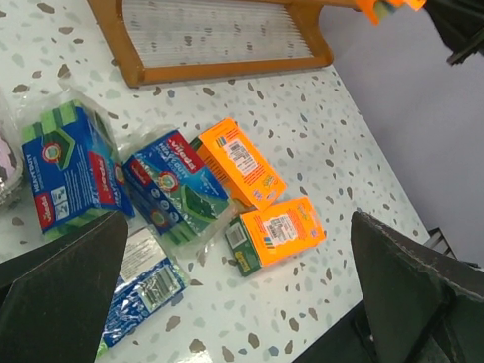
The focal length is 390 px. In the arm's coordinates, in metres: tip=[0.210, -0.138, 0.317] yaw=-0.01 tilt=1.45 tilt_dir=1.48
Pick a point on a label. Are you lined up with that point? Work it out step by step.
Label: pixel (237, 151)
Where the gripper would land if lowered straight down: (59, 331)
Error right in the picture ≈ 0.161 m
Error up in the picture ≈ 0.238 m
Picture right, in the arm's axes = (cos(yaw), sin(yaw)) = (cos(-0.01), sin(-0.01)) = (1.000, -0.010)
Picture up, in the arm's axes = (-sin(yaw), cos(yaw)) = (0.010, 1.000)
Move = error right · picture right + error up · picture up = 0.161 · (1.000, -0.010) + 0.238 · (0.010, 1.000) = (0.163, 0.236) m
Target = tip + move = (0.210, -0.138) + (0.163, 0.236) = (0.373, 0.098) m
Distance to move = √(0.163² + 0.236²) = 0.287 m
Lined up (within 0.02 m)? 0.287 ≥ 0.02, so no
